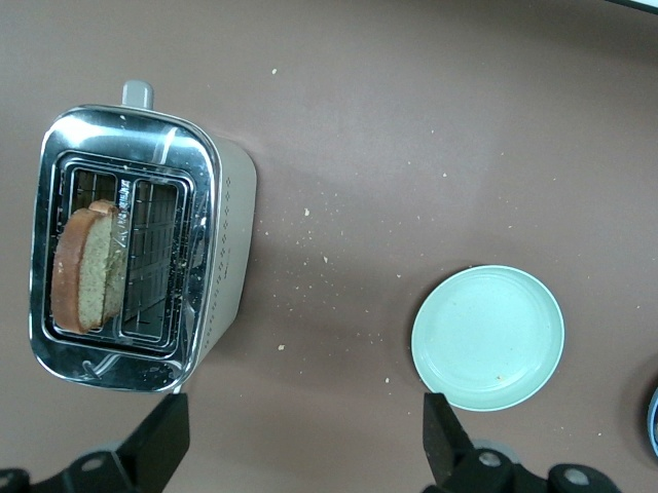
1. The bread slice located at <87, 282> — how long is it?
My estimate is 107 mm.
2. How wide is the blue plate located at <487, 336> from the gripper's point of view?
Around 201 mm, I'd say.
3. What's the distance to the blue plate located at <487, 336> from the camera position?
Maybe 530 mm.
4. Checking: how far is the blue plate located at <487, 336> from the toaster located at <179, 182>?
The distance is about 426 mm.
